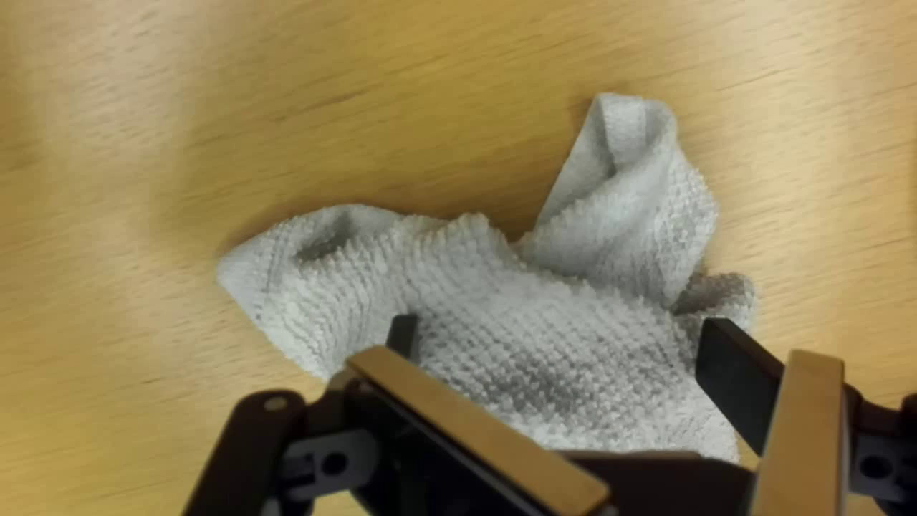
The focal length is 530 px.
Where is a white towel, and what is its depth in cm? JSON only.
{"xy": [562, 312], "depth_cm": 17.2}
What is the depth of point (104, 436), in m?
0.267
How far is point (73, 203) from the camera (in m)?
0.225
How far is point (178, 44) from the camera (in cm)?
20.0
